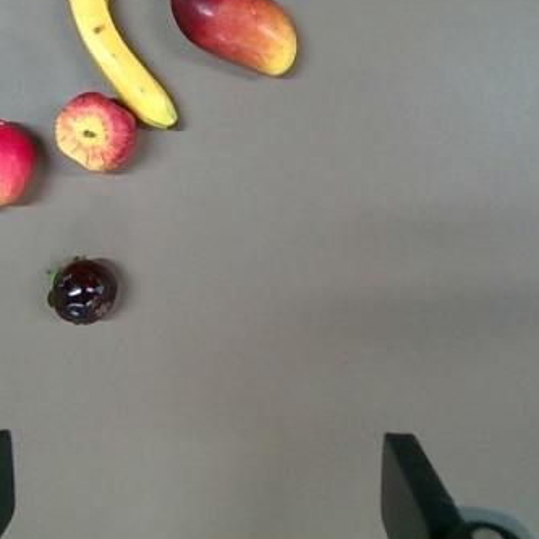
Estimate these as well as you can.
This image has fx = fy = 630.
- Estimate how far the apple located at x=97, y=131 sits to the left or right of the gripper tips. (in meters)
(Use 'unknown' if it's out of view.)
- 0.109 meters to the left
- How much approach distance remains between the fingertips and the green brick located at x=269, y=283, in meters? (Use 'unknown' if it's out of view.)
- unknown
